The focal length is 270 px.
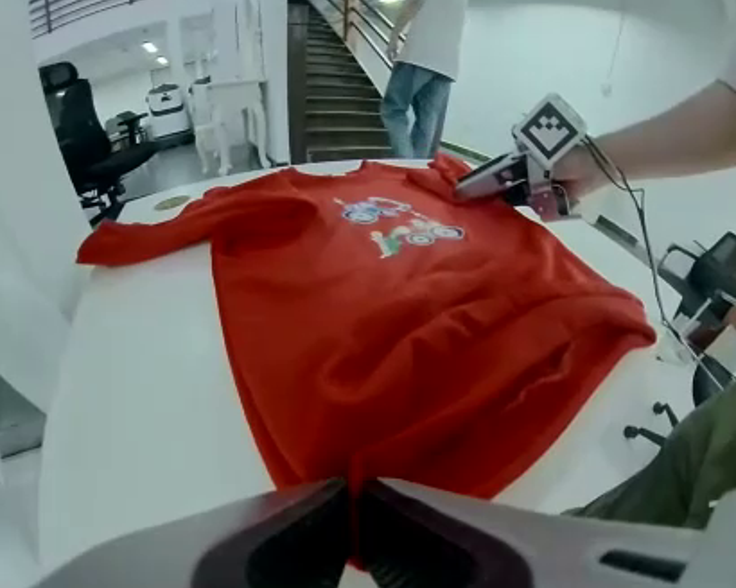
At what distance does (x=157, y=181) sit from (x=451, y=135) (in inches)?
147.39

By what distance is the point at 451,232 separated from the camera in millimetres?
316

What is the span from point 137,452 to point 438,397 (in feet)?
0.572

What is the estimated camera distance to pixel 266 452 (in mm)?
113

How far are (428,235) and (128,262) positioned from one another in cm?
32.5

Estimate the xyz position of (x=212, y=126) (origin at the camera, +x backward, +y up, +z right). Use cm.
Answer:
(-195.9, 144.6, -123.5)

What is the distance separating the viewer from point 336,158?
2.468 meters

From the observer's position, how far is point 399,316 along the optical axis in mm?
161

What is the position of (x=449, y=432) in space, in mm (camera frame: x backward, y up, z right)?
(-132, -75, 46)

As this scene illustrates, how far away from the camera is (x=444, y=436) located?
13.1cm

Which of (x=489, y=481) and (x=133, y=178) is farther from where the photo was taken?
(x=133, y=178)

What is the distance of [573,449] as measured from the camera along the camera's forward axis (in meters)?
0.129

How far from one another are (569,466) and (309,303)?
0.203 m

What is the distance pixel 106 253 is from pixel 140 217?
14.6 centimetres

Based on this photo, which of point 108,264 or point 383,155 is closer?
point 108,264

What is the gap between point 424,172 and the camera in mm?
466

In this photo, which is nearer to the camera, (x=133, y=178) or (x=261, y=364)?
(x=261, y=364)

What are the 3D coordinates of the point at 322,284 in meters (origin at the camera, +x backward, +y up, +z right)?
(-0.213, 0.008, -0.036)

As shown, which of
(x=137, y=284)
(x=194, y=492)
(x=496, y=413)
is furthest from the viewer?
(x=137, y=284)

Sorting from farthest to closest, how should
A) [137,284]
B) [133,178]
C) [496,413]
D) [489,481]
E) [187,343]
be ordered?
[133,178] → [137,284] → [187,343] → [496,413] → [489,481]

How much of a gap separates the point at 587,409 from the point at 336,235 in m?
0.268

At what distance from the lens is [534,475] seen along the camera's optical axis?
0.386 feet

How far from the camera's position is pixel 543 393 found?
15.2 cm
